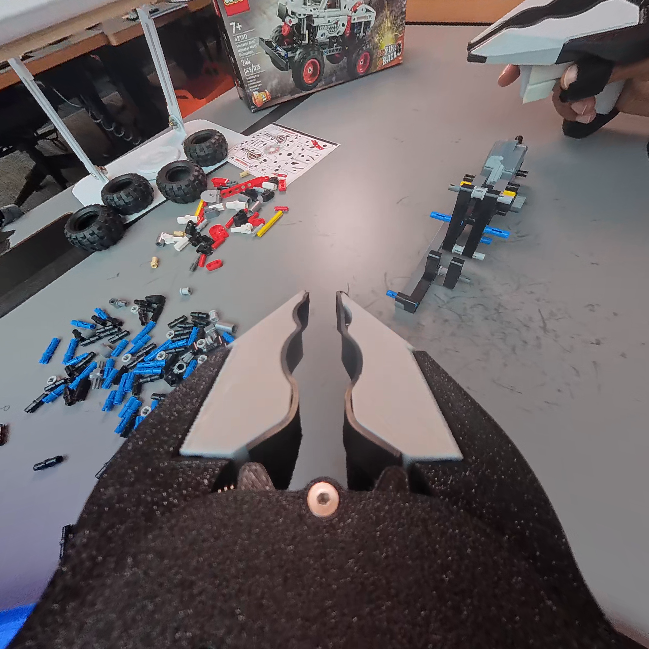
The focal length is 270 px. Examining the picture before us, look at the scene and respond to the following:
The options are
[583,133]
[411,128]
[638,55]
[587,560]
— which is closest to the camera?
[587,560]

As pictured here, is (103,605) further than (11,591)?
No

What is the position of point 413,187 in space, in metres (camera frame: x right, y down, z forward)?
(0.094, -0.146, 0.289)

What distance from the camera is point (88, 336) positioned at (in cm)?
24.5

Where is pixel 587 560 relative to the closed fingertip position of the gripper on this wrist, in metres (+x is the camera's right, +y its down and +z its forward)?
(0.124, 0.126, -0.024)

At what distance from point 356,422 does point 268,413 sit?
0.077ft

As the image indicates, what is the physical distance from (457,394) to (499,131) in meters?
0.379

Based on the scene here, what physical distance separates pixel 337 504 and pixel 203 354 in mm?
190

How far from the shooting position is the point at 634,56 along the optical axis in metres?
0.191

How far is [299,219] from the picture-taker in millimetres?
288

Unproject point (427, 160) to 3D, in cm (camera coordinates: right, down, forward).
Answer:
(11.7, -18.6, 30.8)

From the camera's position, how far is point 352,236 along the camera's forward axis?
0.867 feet

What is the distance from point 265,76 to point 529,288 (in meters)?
0.463

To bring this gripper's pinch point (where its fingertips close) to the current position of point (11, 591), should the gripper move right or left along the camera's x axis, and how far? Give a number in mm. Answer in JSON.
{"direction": "left", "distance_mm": 177}

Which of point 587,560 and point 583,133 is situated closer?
point 587,560

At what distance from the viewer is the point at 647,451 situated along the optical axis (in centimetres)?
14.6

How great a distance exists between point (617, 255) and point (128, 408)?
15.21 inches

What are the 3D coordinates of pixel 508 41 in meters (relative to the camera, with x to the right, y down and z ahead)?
(0.144, -0.221, 0.213)

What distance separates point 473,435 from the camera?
68mm

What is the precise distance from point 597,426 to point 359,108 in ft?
1.494

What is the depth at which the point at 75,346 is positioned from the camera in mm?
238

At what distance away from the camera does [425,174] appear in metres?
0.296

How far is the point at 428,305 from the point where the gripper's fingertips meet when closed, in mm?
101

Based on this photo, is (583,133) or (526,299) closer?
(526,299)

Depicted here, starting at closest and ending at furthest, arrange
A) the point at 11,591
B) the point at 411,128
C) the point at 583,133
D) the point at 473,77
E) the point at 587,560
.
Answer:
1. the point at 587,560
2. the point at 11,591
3. the point at 583,133
4. the point at 411,128
5. the point at 473,77

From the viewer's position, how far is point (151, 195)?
1.086 ft

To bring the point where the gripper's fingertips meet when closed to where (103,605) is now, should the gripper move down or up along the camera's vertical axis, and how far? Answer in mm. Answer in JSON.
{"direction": "down", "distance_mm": 55}
